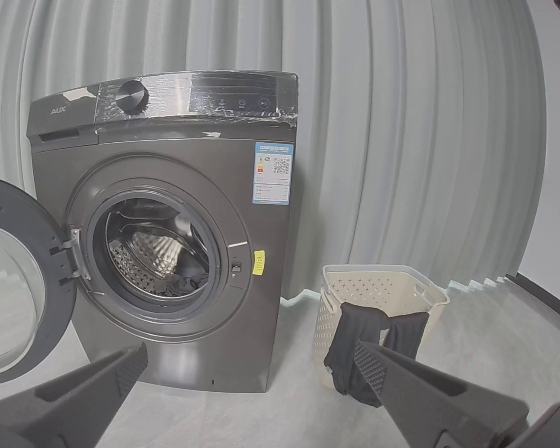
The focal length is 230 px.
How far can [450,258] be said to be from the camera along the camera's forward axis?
123.9 centimetres

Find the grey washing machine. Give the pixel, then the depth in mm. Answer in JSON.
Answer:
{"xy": [178, 187], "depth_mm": 396}

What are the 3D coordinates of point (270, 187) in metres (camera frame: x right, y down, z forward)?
(-0.017, -0.066, 0.406)

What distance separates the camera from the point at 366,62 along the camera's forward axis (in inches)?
32.42

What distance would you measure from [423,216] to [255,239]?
110.6 cm

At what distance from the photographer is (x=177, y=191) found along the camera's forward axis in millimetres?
396

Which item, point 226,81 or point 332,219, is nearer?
point 226,81

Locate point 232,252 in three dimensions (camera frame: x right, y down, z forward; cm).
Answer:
(-9.4, 5.7, 44.2)

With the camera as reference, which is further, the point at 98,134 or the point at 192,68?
the point at 192,68

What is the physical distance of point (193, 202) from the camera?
1.331 feet

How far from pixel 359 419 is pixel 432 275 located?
108.6 cm

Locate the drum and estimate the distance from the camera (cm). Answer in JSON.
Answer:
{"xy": [164, 257], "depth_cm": 72.9}

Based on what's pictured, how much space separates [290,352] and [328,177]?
30.10 inches

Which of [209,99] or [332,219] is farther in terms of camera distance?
[332,219]

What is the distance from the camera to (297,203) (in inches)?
38.18

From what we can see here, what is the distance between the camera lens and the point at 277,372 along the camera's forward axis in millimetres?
693

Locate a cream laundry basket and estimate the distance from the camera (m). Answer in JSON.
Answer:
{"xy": [386, 287], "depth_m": 0.812}

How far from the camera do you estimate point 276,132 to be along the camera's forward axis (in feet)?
1.241

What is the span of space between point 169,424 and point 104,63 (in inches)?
54.25

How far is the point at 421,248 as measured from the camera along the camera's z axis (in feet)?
3.886
